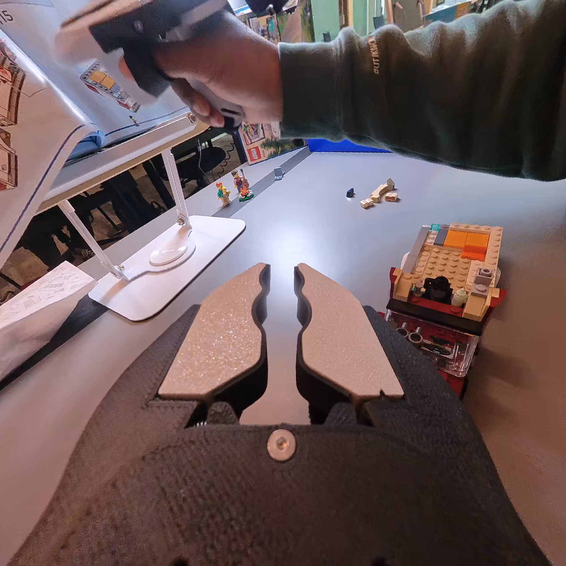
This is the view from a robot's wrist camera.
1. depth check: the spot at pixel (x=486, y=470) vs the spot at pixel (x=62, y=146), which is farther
The spot at pixel (x=62, y=146) is deeper.
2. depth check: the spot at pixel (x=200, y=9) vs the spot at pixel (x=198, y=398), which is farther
The spot at pixel (x=200, y=9) is deeper.
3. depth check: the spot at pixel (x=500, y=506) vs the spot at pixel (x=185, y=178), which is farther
The spot at pixel (x=185, y=178) is deeper.
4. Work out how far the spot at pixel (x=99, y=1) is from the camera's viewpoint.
It's about 178 millimeters away.
